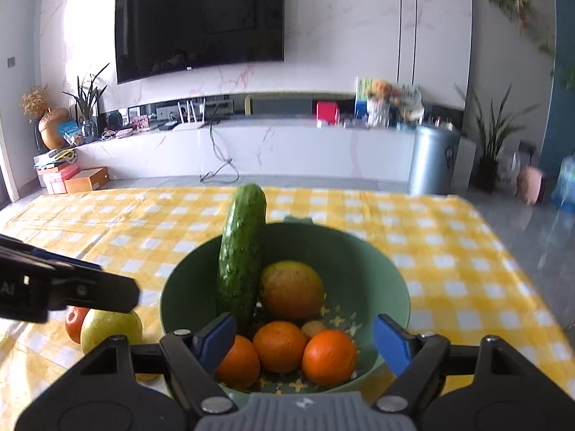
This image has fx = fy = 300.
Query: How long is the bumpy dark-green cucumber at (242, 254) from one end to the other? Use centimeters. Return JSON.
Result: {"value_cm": 12.9}
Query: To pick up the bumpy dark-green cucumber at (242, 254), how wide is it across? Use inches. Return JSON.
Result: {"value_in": 1.5}
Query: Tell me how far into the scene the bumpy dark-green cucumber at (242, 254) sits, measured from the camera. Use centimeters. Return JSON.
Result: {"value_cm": 25.7}
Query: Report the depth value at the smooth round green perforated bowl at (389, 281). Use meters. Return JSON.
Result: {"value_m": 0.248}
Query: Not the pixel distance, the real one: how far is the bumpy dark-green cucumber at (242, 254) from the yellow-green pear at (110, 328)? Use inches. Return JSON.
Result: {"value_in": 5.4}
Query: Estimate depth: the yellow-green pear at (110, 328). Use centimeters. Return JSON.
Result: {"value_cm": 21.1}
